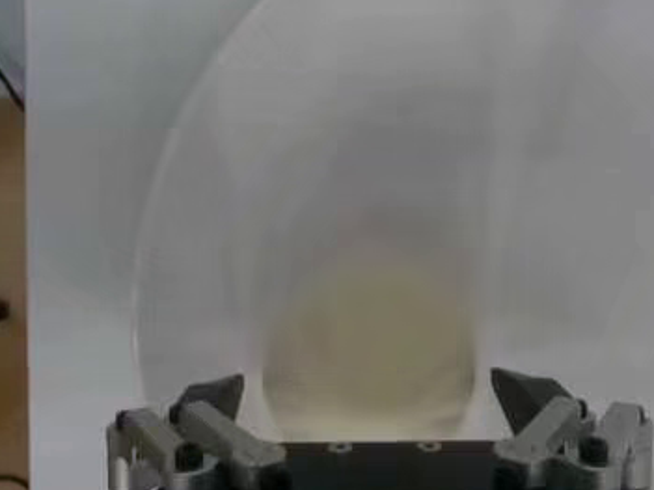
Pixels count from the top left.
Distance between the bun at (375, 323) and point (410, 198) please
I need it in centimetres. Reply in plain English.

Roughly 5.0 cm.

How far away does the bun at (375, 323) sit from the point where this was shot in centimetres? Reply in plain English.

The bun at (375, 323) sits about 23.9 cm away.

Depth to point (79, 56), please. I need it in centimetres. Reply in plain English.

Around 23.0 cm.

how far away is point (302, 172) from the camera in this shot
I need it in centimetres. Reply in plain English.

Roughly 22.6 cm from the viewpoint.

